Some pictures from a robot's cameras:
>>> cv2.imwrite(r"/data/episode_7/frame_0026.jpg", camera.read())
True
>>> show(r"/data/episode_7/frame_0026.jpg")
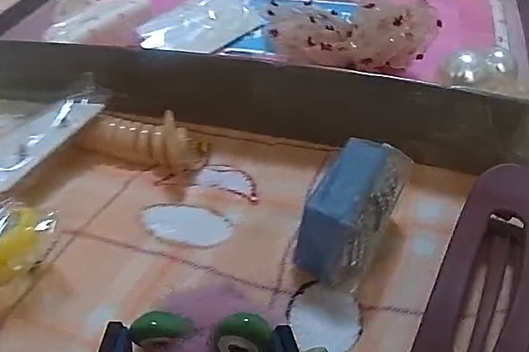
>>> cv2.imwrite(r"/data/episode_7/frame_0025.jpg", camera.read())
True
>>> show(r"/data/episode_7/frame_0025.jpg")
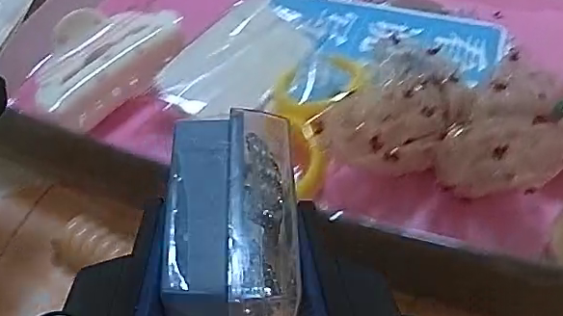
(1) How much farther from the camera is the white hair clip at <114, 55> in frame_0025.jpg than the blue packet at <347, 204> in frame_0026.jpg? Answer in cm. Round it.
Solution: 10 cm
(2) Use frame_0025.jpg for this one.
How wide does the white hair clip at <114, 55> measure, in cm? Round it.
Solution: about 5 cm
